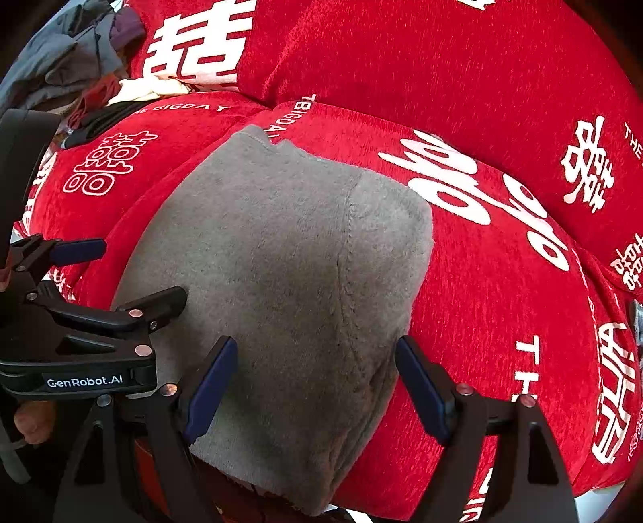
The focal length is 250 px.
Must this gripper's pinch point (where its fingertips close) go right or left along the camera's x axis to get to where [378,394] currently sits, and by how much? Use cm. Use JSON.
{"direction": "right", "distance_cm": 2.9}

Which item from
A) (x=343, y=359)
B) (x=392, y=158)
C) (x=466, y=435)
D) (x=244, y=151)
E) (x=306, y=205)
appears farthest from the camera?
(x=392, y=158)

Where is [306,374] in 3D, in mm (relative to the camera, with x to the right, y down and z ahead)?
(-5, 49, 115)

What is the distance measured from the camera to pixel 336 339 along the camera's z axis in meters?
0.119

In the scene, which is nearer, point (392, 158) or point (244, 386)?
point (244, 386)

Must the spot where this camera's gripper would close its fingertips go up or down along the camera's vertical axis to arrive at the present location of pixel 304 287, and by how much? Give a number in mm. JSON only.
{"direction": "up", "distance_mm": 29}

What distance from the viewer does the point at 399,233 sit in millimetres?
162

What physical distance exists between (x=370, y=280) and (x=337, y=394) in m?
0.064

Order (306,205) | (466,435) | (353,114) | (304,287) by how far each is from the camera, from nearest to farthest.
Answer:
(466,435)
(304,287)
(306,205)
(353,114)

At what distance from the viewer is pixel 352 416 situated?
3.99 inches

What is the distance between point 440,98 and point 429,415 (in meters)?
0.429

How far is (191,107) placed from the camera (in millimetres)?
382

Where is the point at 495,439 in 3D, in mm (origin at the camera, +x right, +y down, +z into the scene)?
(153, 140, 132)

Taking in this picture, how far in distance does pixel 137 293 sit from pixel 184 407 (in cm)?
10.8

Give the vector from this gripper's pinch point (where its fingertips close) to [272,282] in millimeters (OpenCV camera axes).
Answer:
(-26, -32, 12)

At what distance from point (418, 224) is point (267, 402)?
15.2 centimetres

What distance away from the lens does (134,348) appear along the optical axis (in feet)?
0.251

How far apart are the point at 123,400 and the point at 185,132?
442 millimetres

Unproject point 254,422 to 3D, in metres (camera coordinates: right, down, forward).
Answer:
(-0.032, 0.077, 0.110)

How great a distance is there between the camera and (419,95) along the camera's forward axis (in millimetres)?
299

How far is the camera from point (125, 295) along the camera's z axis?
0.443ft

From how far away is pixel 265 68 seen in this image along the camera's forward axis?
1.179ft

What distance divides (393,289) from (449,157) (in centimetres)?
34.1

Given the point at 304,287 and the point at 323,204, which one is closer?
the point at 304,287

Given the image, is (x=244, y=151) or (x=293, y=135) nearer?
(x=244, y=151)

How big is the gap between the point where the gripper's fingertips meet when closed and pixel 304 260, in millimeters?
49

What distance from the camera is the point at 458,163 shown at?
1.082ft
